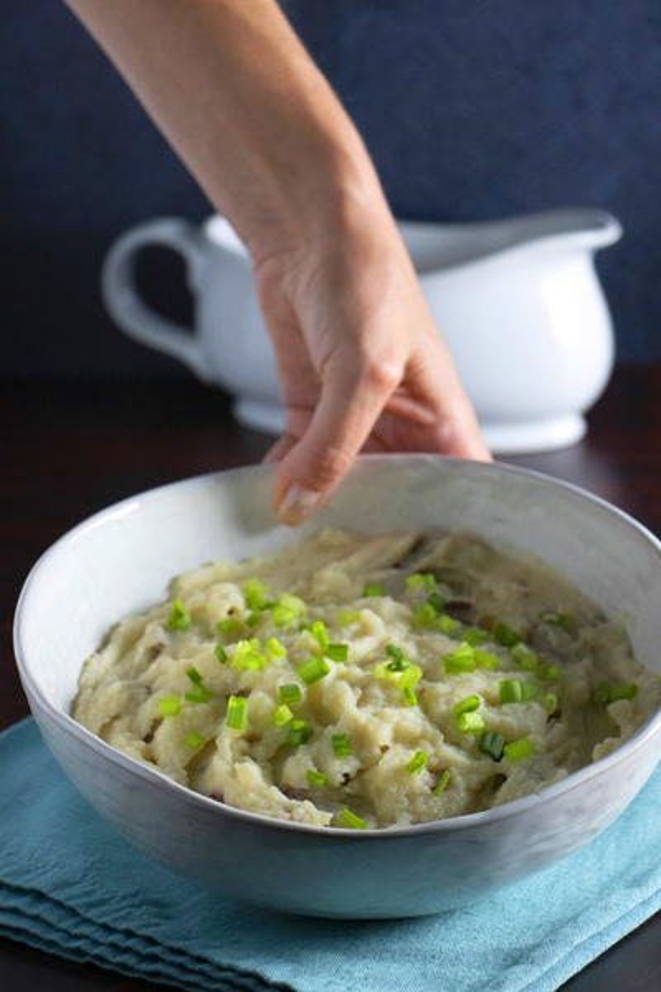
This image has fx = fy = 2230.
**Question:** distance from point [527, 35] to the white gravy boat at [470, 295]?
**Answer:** 0.130 metres

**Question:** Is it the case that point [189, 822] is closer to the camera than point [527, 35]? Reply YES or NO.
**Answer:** YES

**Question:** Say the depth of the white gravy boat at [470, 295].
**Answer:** 0.869 metres

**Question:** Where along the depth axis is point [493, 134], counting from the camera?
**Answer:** 0.944 metres

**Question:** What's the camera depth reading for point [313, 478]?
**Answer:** 0.715 metres

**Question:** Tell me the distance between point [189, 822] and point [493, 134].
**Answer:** 0.447 metres

